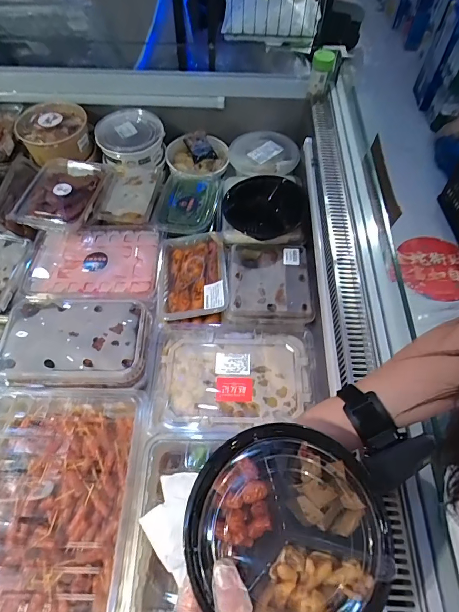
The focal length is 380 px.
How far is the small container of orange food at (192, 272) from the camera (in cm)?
76.1
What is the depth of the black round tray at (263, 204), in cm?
79.3
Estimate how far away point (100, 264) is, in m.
0.759
